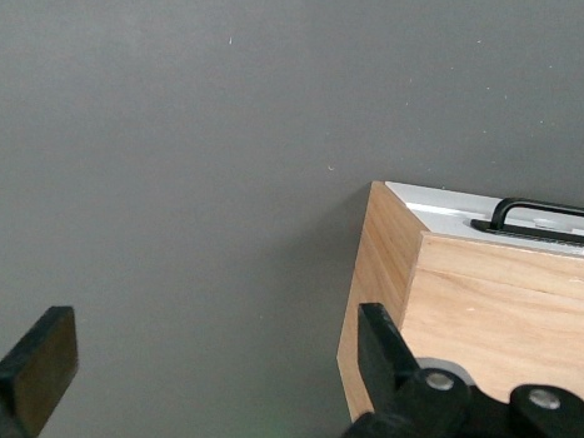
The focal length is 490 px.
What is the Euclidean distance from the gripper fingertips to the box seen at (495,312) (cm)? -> Close to 35.6 centimetres.
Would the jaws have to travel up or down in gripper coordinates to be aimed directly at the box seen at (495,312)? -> The gripper should go down.
